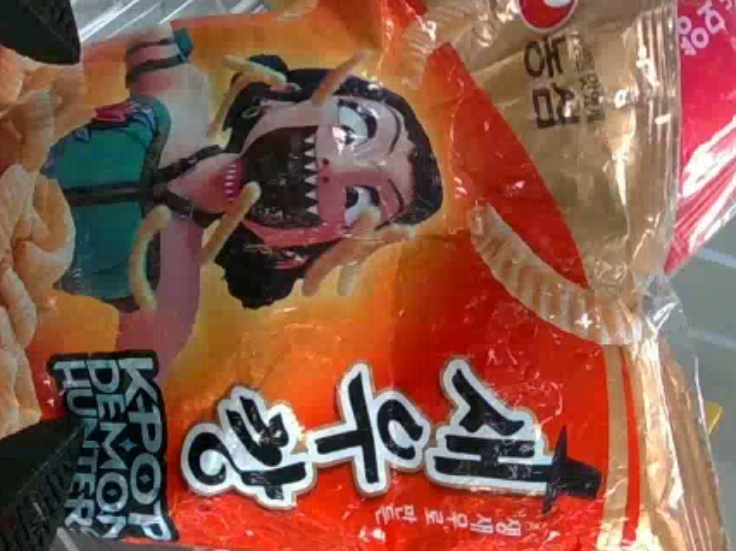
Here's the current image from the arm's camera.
Estimate how far the spot at <554, 400> lies from the spot at <490, 408> in the physical scene. Measure in inches.
Answer:
Roughly 0.5 inches
How far is the spot at <59, 259> from me, looking through this camera? Measure in inches.
Answer:
Roughly 6.6 inches
What's the z-distance of the spot at <464, 383> from the camera? Measure in inches.
Answer:
Roughly 5.7 inches
How far is the spot at <612, 169> from the spot at <262, 291>? Measure in inches.
Answer:
Roughly 3.3 inches
